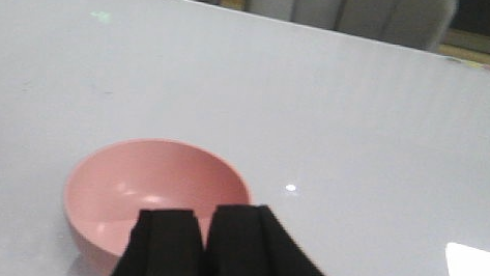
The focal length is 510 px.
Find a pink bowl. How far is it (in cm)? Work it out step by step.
Pixel: (130, 176)
Edges: (67, 212), (235, 171)
Size in the image = sqrt((235 - 67)**2 + (212 - 171)**2) = 173 px
Real size ~ 13.0 cm
Depth = focal length * real size / size in the image = 510 * 13.0 / 173 = 38.3 cm
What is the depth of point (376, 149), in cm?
57.1
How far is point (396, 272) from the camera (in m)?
0.412
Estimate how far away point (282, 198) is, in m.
0.474
